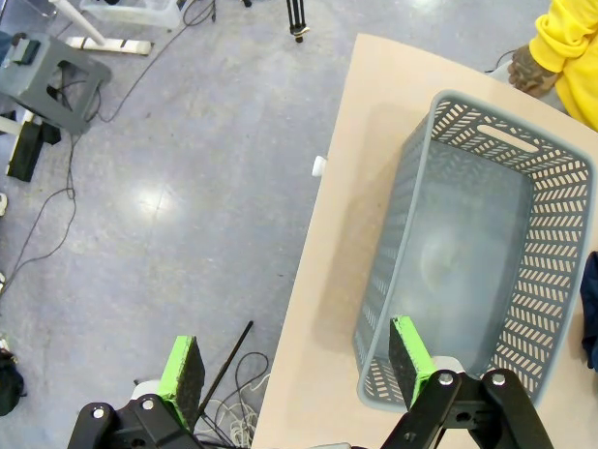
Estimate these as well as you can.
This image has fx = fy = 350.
farther of the spot at <434, 239> and the spot at <59, 215>:
spot at <59, 215>
range delta the spot at <241, 342> minus the spot at <345, 217> (m):
0.9
measured depth of the spot at <196, 284> (m):
1.3
the spot at <165, 312> depth (from camera) (m):
1.3
the spot at <302, 28> depth value (m):
1.2
distance from the spot at <434, 239> to the spot at <302, 28> (m):
1.1
est. distance the spot at <241, 342> to the spot at <165, 312> (m):
0.3
